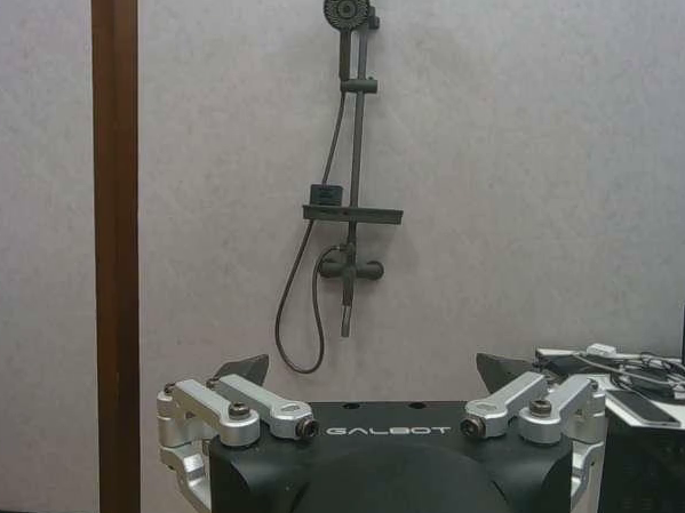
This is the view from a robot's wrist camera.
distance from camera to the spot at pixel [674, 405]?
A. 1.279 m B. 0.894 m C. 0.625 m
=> B
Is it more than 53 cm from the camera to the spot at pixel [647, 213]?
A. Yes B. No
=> A
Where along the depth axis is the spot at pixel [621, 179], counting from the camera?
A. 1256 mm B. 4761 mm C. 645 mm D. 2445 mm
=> A
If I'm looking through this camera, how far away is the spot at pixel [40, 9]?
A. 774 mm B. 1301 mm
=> B
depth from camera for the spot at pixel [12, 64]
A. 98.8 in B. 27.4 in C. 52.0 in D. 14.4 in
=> C
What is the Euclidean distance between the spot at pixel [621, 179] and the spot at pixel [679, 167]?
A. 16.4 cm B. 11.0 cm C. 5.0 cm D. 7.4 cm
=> A
